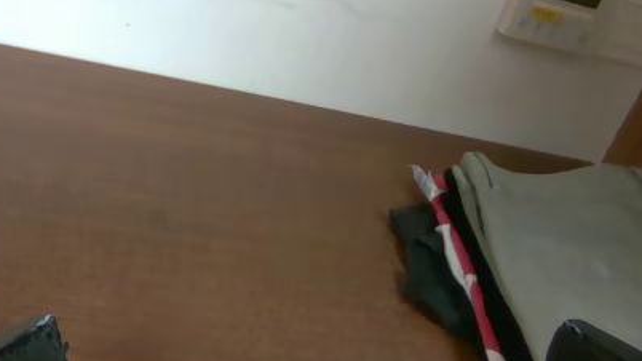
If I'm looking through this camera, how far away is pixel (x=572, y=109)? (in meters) 0.688 meters or so.
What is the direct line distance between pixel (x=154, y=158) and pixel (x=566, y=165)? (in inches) Approximately 21.3 inches.
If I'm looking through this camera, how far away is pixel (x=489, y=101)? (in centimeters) 66.7 centimeters, roughly.
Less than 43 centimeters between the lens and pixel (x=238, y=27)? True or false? false
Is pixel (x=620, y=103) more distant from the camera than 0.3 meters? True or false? true
